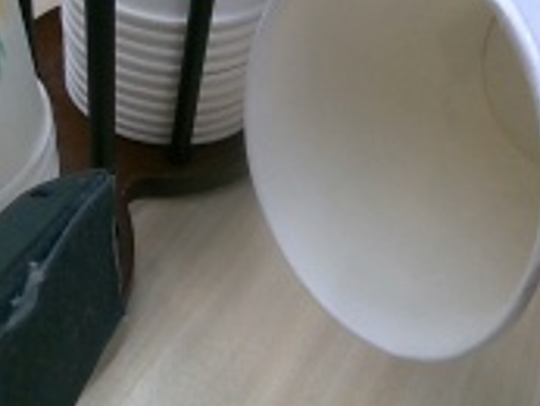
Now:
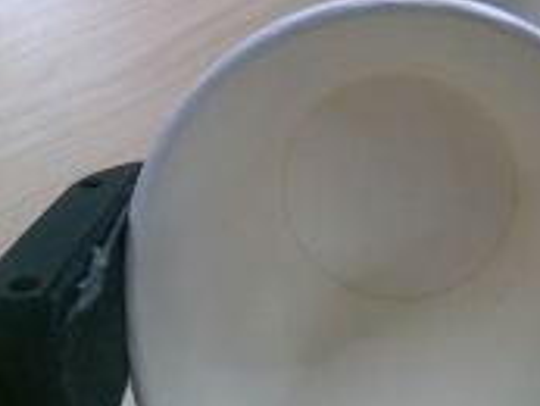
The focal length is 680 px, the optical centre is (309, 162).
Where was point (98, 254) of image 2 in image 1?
on the gripper
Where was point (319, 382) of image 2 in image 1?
out of view
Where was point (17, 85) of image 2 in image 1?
out of view
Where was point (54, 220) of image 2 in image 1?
on the gripper
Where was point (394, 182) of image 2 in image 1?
out of view
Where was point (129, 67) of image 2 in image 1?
out of view
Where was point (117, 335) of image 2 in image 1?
on the gripper
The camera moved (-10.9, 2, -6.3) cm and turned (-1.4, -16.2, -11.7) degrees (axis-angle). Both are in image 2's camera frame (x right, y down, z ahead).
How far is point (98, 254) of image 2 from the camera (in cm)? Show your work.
In image 1: it moves with the camera, so can't triangulate
Depth ≈ 7.8 cm
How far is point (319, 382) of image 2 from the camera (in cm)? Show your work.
In image 1: out of view, so can't triangulate
Depth ≈ 10.2 cm
